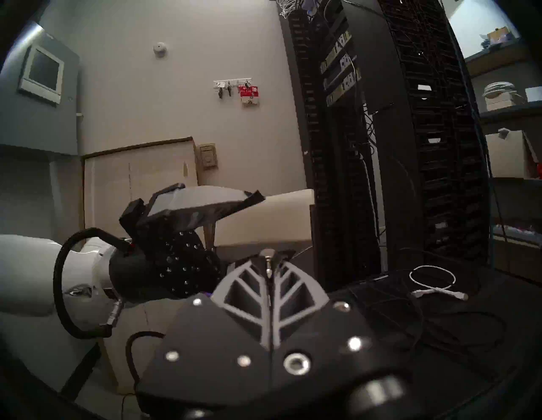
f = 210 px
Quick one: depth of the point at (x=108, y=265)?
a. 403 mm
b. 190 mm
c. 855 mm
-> b. 190 mm
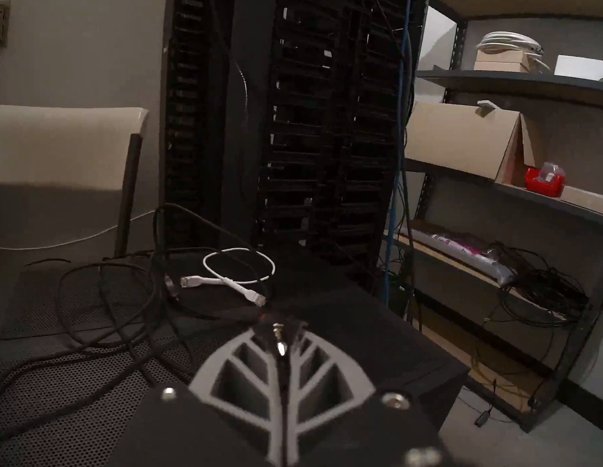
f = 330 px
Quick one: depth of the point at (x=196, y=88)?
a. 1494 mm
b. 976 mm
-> b. 976 mm
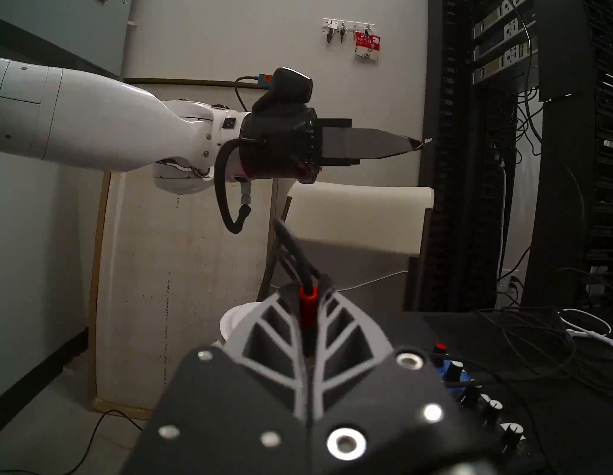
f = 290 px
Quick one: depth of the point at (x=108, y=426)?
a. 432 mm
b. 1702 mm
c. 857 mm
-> c. 857 mm
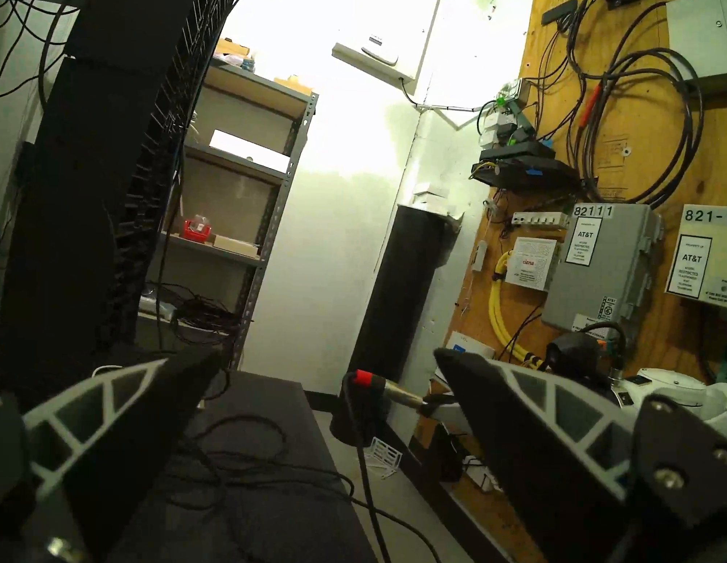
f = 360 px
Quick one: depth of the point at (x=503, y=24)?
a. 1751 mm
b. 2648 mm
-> a. 1751 mm
